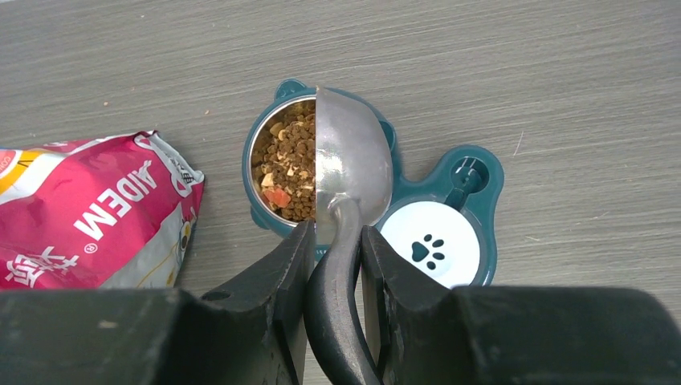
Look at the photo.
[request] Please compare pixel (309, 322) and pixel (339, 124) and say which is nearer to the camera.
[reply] pixel (309, 322)
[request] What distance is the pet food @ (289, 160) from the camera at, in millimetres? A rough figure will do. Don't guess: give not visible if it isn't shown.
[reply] 312
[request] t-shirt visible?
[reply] No
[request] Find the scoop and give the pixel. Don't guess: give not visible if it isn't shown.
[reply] (353, 152)
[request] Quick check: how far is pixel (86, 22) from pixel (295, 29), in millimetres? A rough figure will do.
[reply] 308
